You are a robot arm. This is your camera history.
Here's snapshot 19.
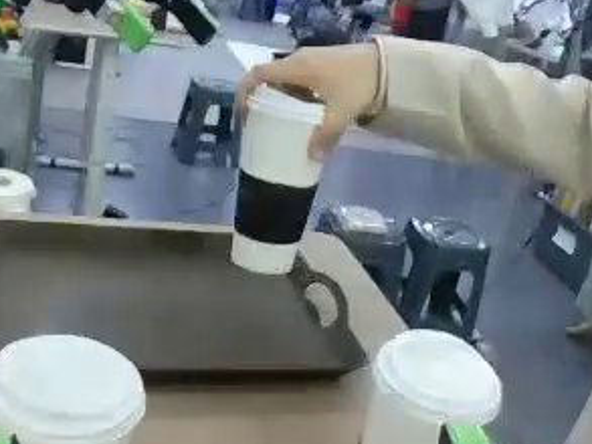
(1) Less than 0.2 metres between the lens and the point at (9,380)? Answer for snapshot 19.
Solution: nope
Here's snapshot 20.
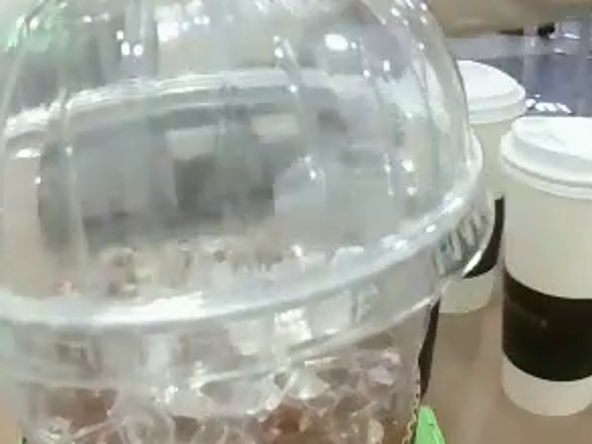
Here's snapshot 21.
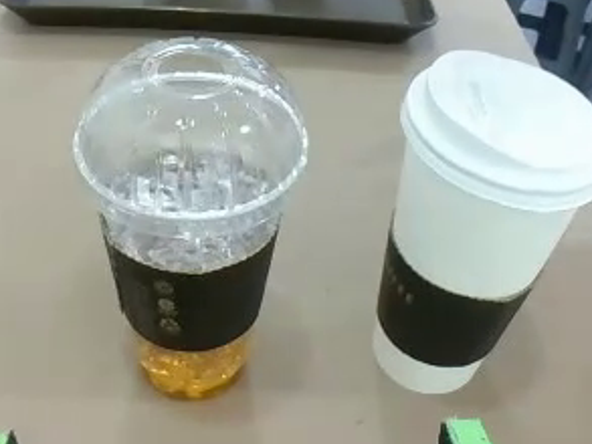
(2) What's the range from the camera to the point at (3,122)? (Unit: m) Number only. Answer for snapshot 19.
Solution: 2.65
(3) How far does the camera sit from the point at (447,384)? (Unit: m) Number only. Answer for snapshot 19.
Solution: 0.46
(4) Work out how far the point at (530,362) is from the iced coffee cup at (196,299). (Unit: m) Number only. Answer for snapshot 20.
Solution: 0.36
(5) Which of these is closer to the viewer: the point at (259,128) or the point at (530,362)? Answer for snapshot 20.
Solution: point at (259,128)
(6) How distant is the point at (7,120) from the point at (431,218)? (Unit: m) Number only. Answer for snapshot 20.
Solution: 0.05
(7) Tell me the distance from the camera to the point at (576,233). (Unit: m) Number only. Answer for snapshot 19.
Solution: 3.41
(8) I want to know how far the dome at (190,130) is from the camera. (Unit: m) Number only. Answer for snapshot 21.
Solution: 0.25
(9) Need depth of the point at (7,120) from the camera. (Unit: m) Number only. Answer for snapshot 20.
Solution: 0.08
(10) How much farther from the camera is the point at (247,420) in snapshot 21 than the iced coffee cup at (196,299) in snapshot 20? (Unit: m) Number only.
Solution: 0.28
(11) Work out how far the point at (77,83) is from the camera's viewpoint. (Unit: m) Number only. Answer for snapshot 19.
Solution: 4.47
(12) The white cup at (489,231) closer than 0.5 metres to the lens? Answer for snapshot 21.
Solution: yep
